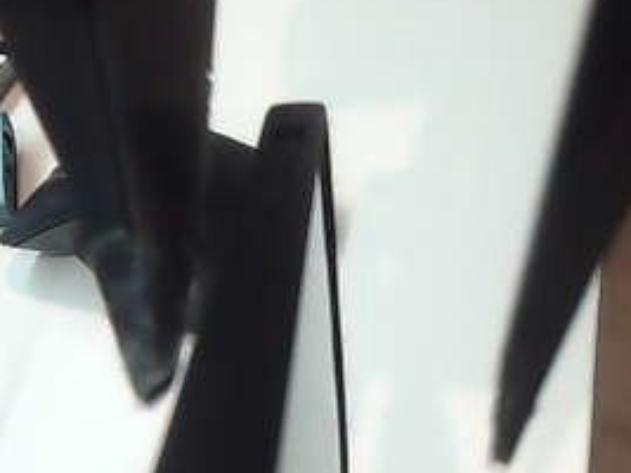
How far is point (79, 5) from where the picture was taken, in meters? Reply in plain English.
Looking through the camera, point (79, 5) is about 0.143 meters away.
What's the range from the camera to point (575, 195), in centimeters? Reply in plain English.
The camera is separated from point (575, 195) by 13.0 centimeters.
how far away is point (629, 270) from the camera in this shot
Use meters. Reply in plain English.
Point (629, 270) has a depth from the camera of 1.316 meters.
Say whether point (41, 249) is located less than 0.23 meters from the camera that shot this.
No
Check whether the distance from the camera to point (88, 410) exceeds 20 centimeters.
Yes
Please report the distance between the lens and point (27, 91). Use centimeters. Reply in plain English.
Looking through the camera, point (27, 91) is about 15.1 centimeters away.
